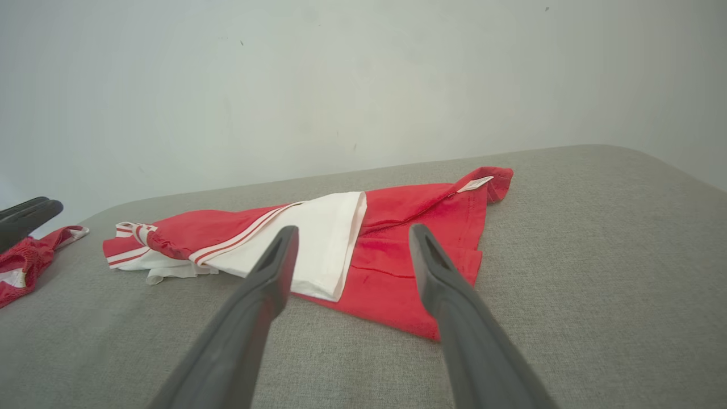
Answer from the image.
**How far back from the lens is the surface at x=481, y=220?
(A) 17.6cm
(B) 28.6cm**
(B) 28.6cm

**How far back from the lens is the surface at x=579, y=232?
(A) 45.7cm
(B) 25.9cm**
(B) 25.9cm

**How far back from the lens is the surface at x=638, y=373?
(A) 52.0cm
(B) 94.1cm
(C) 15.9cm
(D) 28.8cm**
(C) 15.9cm

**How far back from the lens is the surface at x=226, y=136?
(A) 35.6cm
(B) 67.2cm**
(B) 67.2cm

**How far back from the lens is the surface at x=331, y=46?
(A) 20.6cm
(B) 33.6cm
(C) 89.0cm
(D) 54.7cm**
(D) 54.7cm

